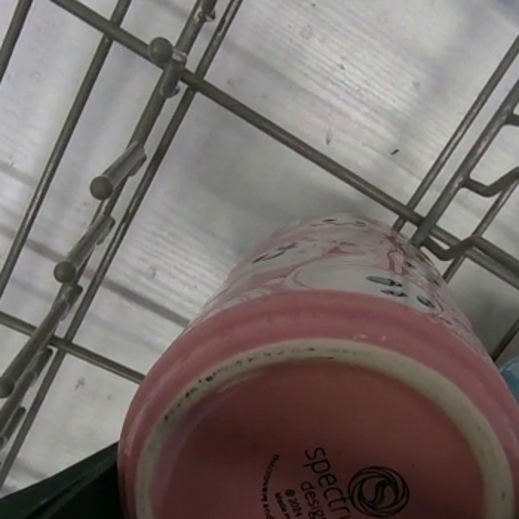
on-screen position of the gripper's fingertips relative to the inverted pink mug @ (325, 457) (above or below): above
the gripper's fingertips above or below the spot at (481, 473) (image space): above
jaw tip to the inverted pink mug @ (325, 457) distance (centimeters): 3.5
